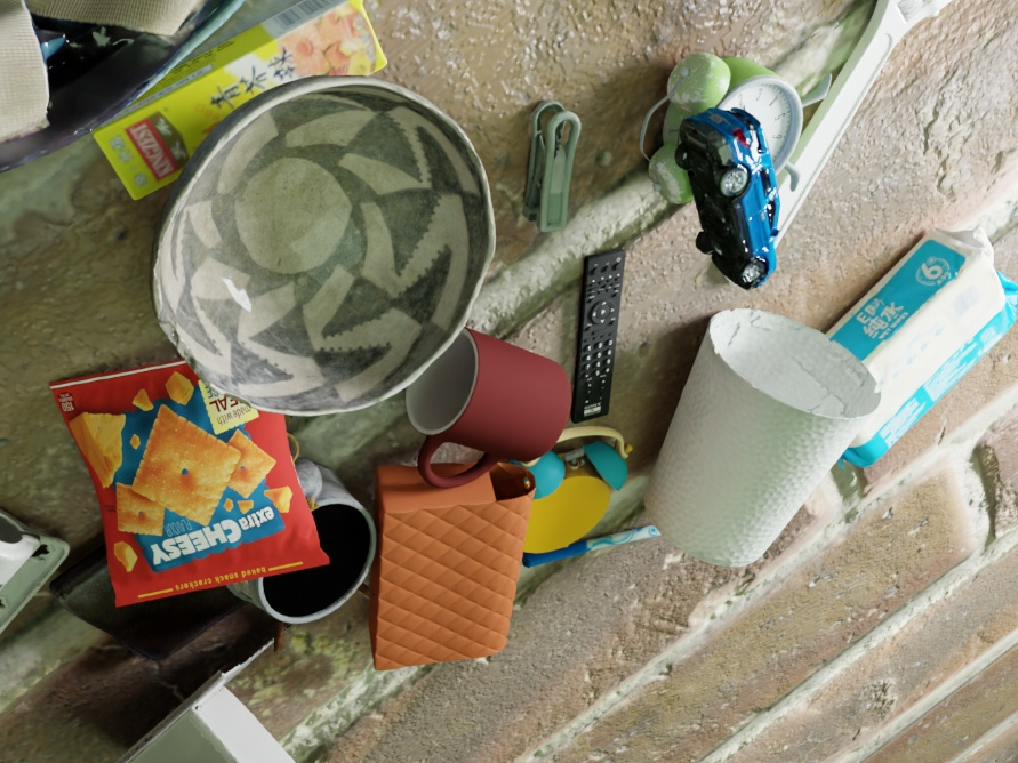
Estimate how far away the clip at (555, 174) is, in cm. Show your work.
Opposite edges: (559, 103), (541, 232)
True span parallel to the image plane: about 7.9 cm
Apparent span = sqrt((559 - 541)^2 + (232 - 103)^2) = 130 px
Focal length: about 1050 px
Distance from the camera = focal length * true span / apparent span = 1050 * 7.9 / 130 = 63.8 cm
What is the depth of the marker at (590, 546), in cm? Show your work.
Opposite edges: (522, 562), (658, 530)
True span parallel to the image plane: about 11.7 cm
Apparent span = sqrt((658 - 522)^2 + (562 - 530)^2) = 140 px
Distance from the camera = focal length * true span / apparent span = 1050 * 11.7 / 140 = 87.8 cm
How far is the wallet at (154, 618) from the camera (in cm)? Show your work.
Opposite edges: (50, 583), (243, 604)
True span parallel to the image plane: about 12.8 cm
Apparent span = sqrt((243 - 50)^2 + (604 - 583)^2) = 194 px
Distance from the camera = focal length * true span / apparent span = 1050 * 12.8 / 194 = 69.3 cm
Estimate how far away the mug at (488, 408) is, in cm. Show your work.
Opposite edges: (406, 408), (571, 408)
True span parallel to the image plane: about 10.8 cm
Apparent span = 571 - 406 = 165 px
Distance from the camera = focal length * true span / apparent span = 1050 * 10.8 / 165 = 68.7 cm
